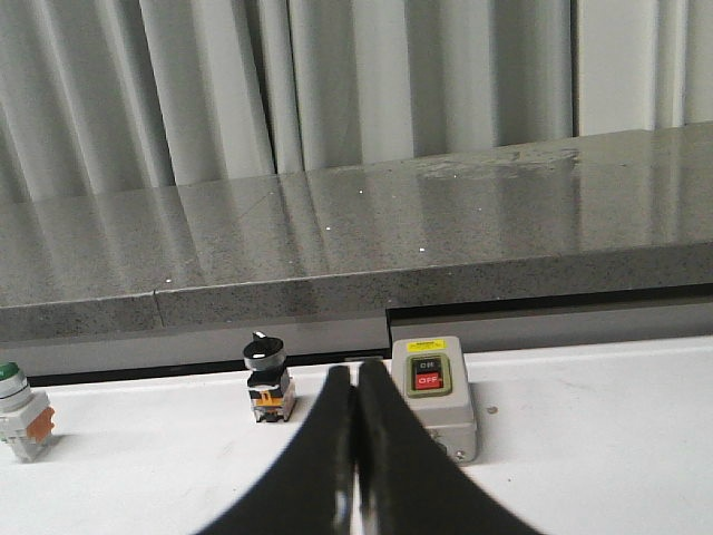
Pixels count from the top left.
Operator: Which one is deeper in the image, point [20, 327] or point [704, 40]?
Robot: point [704, 40]
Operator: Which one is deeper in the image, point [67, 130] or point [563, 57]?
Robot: point [67, 130]
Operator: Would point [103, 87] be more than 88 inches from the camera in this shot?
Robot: no
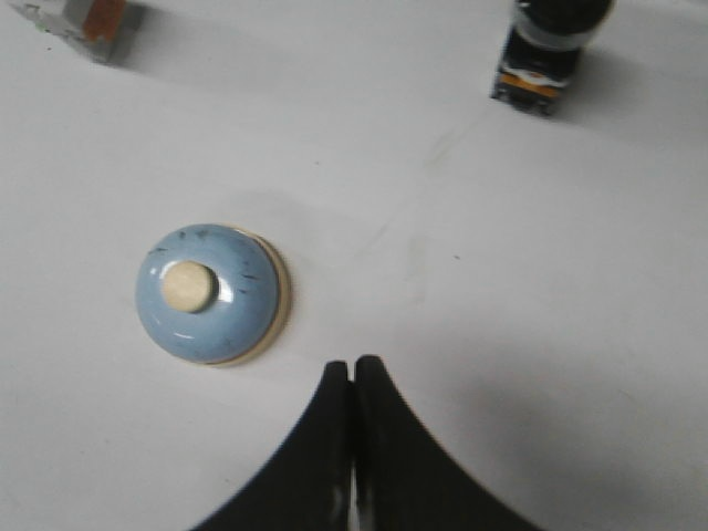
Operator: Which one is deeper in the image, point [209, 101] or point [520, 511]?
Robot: point [209, 101]
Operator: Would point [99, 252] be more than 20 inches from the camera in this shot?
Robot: no
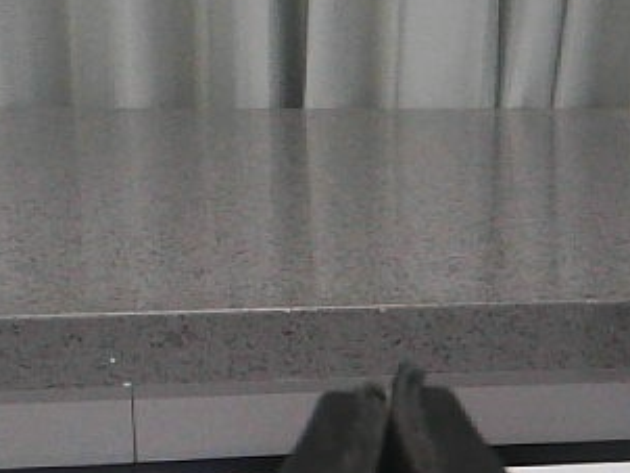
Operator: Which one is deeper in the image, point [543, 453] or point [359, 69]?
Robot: point [359, 69]
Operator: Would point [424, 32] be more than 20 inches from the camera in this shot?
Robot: yes
